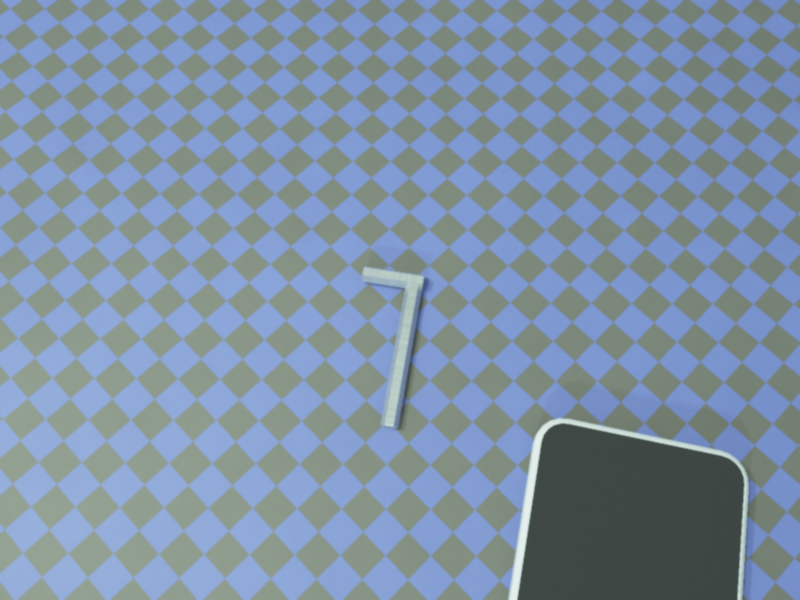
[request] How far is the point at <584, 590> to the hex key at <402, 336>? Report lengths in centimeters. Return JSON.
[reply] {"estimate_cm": 10.9}
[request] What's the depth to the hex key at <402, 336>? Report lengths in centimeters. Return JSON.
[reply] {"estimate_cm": 31.1}
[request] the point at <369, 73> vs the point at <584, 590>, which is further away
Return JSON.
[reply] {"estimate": "point at <369, 73>"}
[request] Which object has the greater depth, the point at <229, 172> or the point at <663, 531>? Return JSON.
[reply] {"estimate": "point at <229, 172>"}
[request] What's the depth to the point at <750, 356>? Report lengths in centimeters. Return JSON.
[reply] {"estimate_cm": 31.4}
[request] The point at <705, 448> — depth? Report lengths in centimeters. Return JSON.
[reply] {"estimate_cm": 29.4}
